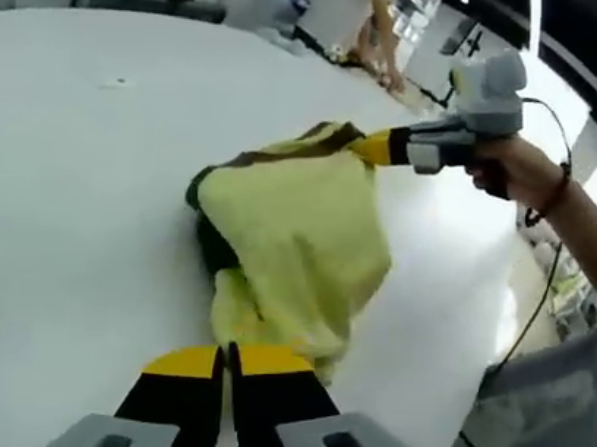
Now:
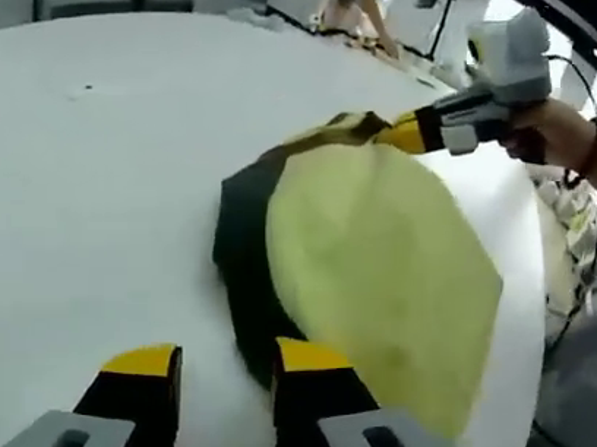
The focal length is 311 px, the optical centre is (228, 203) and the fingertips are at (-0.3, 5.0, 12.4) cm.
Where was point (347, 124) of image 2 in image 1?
[323, 135]
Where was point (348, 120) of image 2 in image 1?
[326, 130]
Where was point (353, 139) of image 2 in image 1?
[324, 155]
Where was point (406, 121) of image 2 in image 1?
[379, 134]
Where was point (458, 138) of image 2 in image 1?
[422, 156]
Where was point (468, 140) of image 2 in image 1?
[432, 160]
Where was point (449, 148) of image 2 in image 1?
[414, 165]
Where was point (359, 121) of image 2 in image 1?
[335, 131]
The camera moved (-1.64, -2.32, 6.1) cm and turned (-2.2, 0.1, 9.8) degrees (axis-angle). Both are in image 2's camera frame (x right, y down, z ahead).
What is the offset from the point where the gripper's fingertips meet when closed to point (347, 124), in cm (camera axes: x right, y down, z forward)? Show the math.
In image 1: (323, 135)
Lens distortion: too large to triangulate
Depth by eye ~ 25.3 cm
Right of the camera ~ 10.5 cm
Down from the camera ~ -7.0 cm
From the fingertips = (right, down, depth) - fingertips = (10.5, -7.0, 25.3) - (-0.3, 5.0, 12.4) = (10.8, -12.0, 12.9) cm
Between the fingers? no
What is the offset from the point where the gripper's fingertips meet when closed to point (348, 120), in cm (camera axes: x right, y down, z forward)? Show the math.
In image 1: (326, 130)
Lens distortion: too large to triangulate
Depth by eye ~ 26.2 cm
Right of the camera ~ 11.0 cm
Down from the camera ~ -7.6 cm
From the fingertips = (right, down, depth) - fingertips = (11.0, -7.6, 26.2) - (-0.3, 5.0, 12.4) = (11.3, -12.6, 13.8) cm
Between the fingers? no
